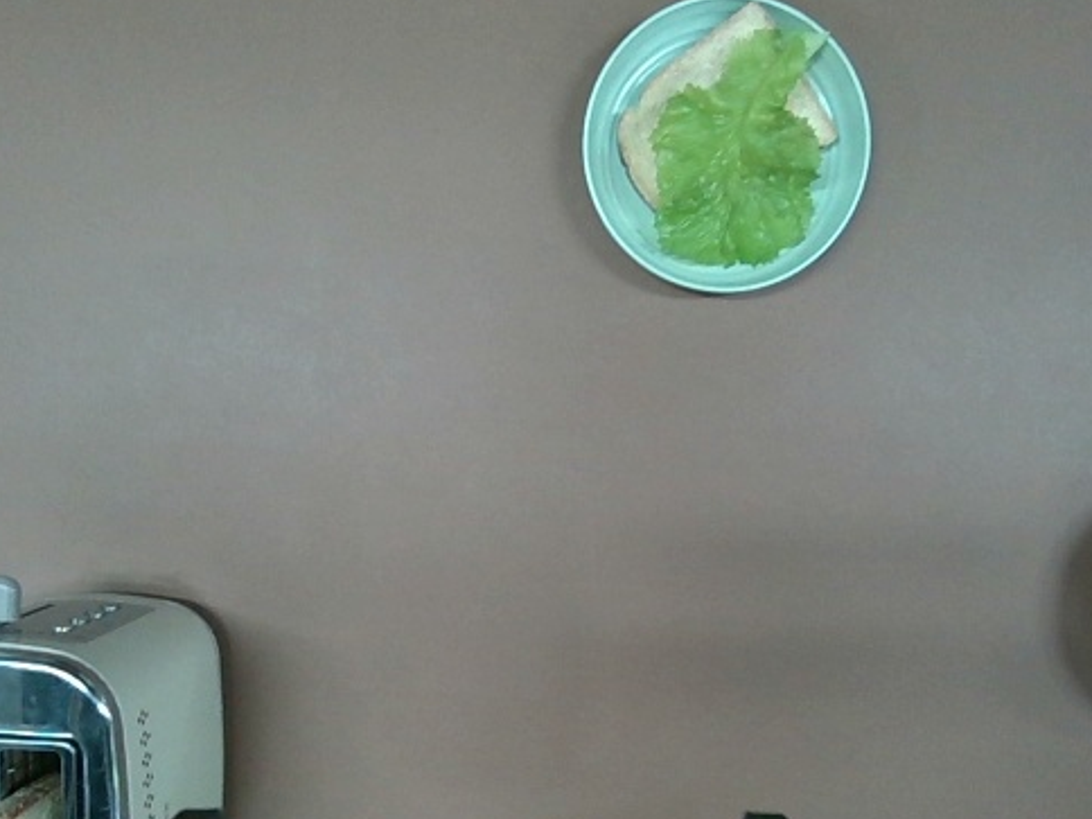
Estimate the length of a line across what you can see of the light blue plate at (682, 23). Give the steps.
Physical span ~ 19.8 cm
Edge pixels: (583, 143), (869, 143)
Span in the image = 869 - 583 = 286 px
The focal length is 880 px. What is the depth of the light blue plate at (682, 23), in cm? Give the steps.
Depth = focal length * physical span / span in the image = 880 * 19.8 / 286 = 60.9 cm
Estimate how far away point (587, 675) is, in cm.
66.6
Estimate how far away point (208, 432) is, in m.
0.64
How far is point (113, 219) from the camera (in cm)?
62.4
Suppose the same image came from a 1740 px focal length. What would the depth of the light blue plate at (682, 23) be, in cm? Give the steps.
Depth = focal length * physical span / span in the image = 1740 * 19.8 / 286 = 120.5 cm
